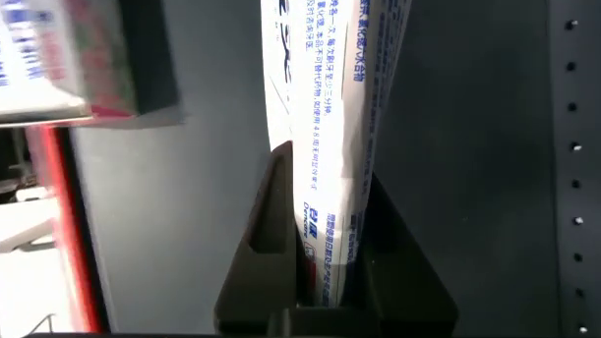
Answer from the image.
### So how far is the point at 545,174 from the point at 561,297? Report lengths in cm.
Somewhere around 8.7 centimeters.

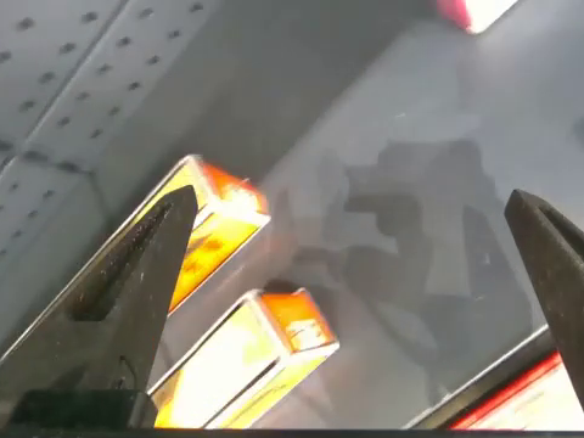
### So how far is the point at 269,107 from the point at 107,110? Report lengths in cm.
Somewhere around 13.3 centimeters.

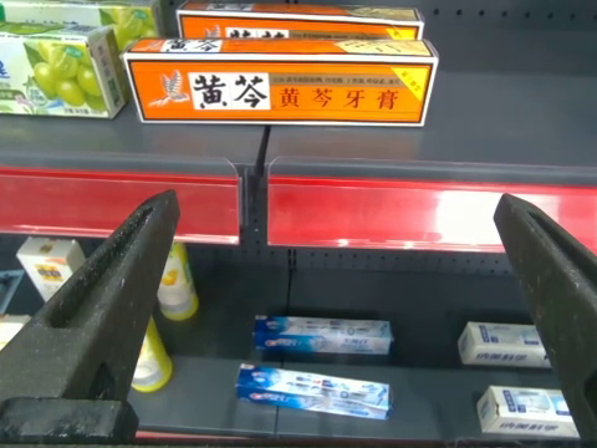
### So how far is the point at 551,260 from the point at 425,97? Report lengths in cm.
Somewhere around 18.6 centimeters.

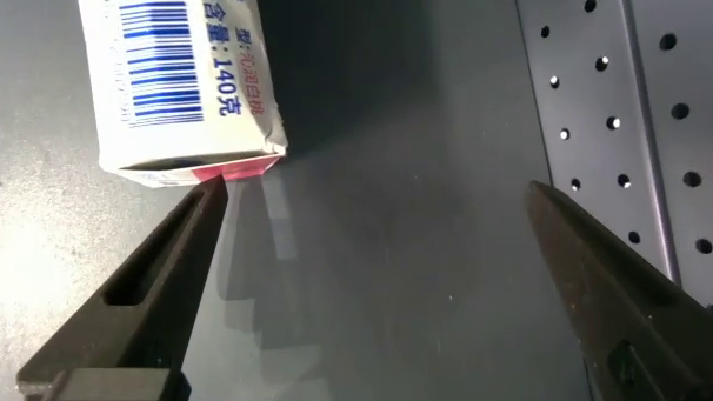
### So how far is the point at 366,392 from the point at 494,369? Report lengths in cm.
Somewhere around 6.7 centimeters.

